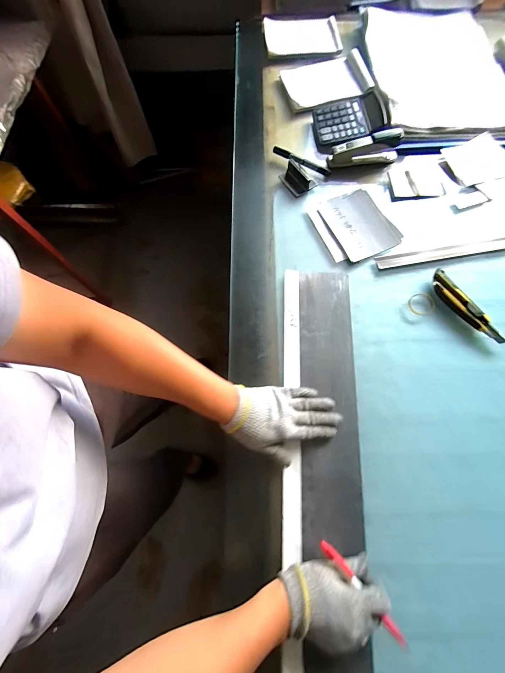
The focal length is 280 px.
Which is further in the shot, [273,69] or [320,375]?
[273,69]

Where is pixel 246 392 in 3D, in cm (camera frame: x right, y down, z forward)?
(-0.9, 8.5, 42.8)

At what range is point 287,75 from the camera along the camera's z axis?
70.2 cm

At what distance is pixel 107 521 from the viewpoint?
17.82 inches

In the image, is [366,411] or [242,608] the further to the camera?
[366,411]

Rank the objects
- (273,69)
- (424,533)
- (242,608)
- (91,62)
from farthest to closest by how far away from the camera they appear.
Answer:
(91,62), (273,69), (424,533), (242,608)

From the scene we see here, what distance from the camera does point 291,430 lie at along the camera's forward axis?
42.0 cm

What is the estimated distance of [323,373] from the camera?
1.587ft

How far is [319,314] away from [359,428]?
0.205 meters

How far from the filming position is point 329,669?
36.7 cm

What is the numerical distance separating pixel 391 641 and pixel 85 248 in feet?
5.837

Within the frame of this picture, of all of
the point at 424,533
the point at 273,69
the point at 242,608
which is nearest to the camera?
the point at 242,608

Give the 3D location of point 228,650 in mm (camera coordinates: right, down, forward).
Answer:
(-25, 326, 291)

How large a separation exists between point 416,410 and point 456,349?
13.7 cm

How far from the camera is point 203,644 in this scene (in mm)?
293

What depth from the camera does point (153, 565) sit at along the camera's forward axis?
1.057 m

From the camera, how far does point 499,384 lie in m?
0.483

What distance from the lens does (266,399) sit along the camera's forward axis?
42.8 centimetres

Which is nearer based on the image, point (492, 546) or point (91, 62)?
point (492, 546)

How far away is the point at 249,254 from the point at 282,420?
32.2cm

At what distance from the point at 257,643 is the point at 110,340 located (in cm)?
36.4

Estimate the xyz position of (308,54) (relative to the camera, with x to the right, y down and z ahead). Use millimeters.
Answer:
(148, -744, 740)

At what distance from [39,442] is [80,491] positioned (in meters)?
0.145
